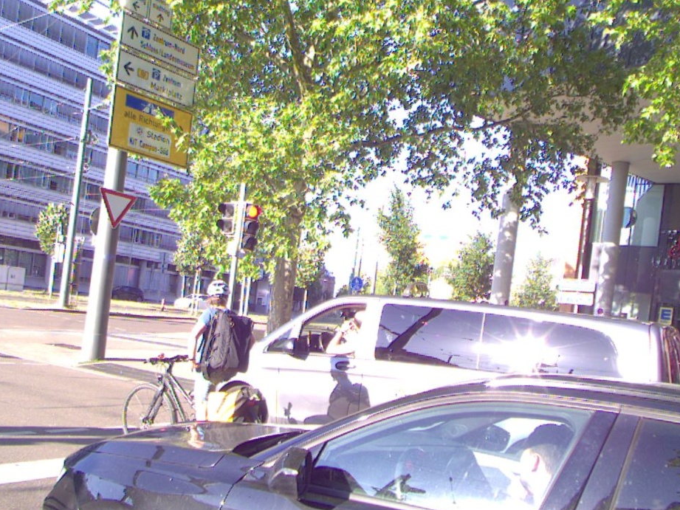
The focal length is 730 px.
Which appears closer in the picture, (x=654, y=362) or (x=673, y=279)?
(x=654, y=362)

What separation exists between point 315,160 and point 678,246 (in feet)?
81.8

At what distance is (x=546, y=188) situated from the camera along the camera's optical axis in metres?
22.9

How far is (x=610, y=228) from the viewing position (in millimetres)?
35394

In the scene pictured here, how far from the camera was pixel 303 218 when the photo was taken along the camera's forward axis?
53.0 feet

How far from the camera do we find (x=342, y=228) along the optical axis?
16.8 meters

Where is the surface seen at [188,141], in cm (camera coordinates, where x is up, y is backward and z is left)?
(235, -1606, 330)

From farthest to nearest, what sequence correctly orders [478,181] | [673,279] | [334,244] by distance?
1. [673,279]
2. [478,181]
3. [334,244]

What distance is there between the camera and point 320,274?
169ft

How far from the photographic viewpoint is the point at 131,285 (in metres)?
79.1

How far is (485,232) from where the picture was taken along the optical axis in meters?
46.0

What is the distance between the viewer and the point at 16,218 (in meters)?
65.9

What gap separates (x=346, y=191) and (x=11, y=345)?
27.0ft

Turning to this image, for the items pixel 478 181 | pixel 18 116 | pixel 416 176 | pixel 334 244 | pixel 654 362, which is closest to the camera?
pixel 654 362

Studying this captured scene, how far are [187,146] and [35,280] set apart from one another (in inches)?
2304

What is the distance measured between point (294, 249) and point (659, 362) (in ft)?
34.5

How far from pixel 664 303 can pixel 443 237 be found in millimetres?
17293

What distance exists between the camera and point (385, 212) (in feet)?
128

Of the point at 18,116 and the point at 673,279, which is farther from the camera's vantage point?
the point at 18,116

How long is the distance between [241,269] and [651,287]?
29.4 metres

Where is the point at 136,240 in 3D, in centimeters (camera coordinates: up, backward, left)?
(140, -7772, 2161)

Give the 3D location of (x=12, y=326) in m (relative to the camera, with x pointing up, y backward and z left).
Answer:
(-2.09, -21.84, 9.92)

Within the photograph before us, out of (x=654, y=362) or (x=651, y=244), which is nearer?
(x=654, y=362)
